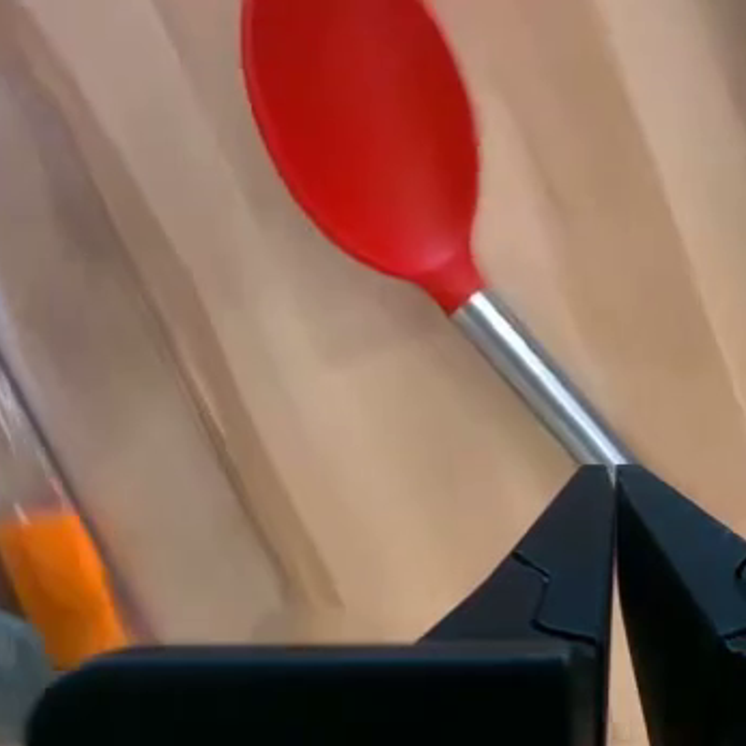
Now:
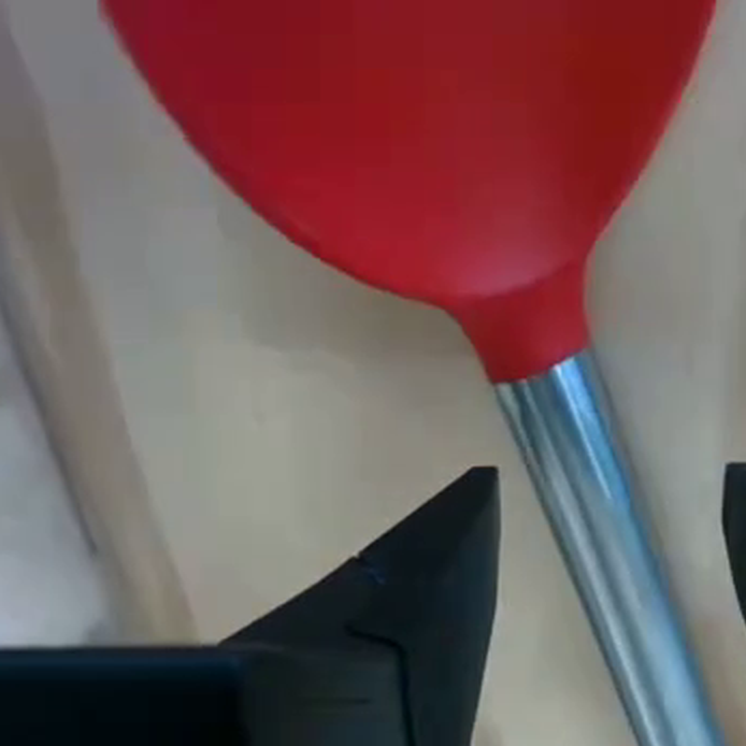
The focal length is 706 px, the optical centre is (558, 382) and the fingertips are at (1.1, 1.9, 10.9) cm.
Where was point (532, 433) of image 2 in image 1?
[476, 335]
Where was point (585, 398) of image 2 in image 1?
[497, 314]
